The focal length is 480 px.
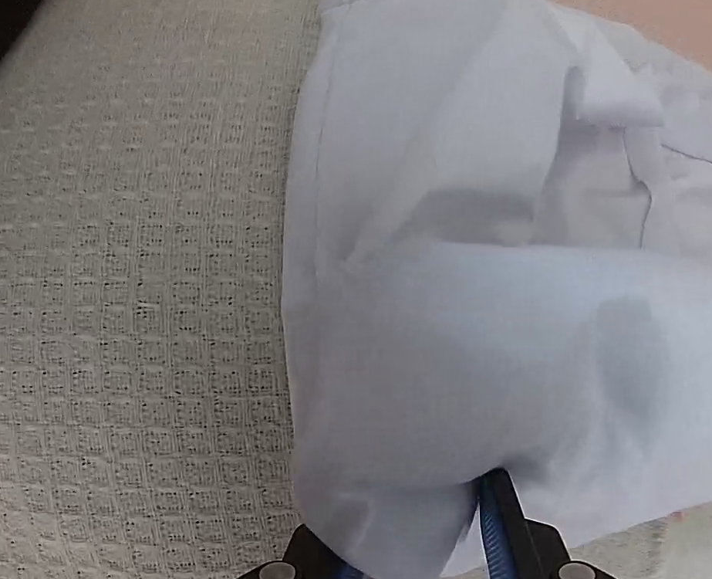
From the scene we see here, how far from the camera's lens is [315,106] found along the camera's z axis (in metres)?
0.149

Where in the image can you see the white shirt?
(508, 265)

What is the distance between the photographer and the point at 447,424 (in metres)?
0.105

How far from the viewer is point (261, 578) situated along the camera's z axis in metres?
0.071

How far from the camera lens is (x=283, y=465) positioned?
0.457 ft

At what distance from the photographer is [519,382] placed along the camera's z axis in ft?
0.353

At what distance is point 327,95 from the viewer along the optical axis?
0.486 ft

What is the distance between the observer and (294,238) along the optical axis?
145mm

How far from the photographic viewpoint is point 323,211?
14.4 centimetres
